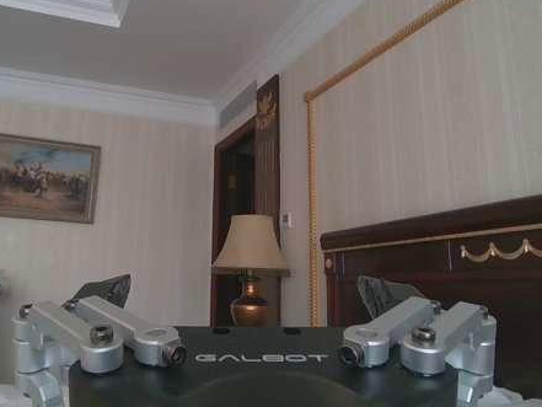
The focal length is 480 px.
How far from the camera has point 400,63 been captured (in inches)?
80.41

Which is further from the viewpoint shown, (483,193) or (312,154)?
(312,154)

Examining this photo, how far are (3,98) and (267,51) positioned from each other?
2.02 metres

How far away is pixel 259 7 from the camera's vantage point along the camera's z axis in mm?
2752

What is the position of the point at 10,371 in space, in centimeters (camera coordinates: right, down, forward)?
(-176.3, 114.4, 314.7)

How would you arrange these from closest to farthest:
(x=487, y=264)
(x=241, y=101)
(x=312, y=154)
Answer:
(x=487, y=264) < (x=312, y=154) < (x=241, y=101)

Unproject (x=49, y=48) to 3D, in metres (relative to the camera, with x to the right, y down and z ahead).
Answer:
(-1.524, -1.069, 3.118)

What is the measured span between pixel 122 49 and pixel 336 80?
159.0 cm

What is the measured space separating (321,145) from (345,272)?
711 mm

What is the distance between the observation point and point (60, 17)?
2740 mm

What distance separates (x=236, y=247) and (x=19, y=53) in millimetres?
2121

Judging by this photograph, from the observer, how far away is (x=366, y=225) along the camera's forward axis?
85.37 inches

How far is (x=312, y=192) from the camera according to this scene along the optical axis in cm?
259.0

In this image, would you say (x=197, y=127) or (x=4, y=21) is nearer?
(x=4, y=21)

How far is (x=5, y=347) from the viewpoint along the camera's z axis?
10.414 feet

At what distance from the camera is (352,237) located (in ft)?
7.07

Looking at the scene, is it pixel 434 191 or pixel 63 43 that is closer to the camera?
pixel 434 191

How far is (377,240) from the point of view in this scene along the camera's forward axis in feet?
6.57

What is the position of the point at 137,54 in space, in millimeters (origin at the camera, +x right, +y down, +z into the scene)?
(-940, -1047, 3249)

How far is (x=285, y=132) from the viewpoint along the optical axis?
2.94m

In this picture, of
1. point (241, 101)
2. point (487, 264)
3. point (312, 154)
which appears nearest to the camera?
point (487, 264)

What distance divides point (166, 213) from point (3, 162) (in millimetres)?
1284

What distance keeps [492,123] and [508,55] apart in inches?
8.60
